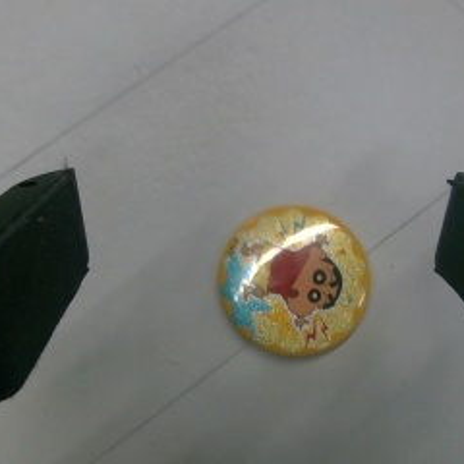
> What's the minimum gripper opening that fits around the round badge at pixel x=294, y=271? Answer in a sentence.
The physical width of the round badge at pixel x=294, y=271 comes out to 4.4 cm.
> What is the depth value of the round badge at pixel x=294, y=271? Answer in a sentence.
The camera is separated from the round badge at pixel x=294, y=271 by 12.3 cm.
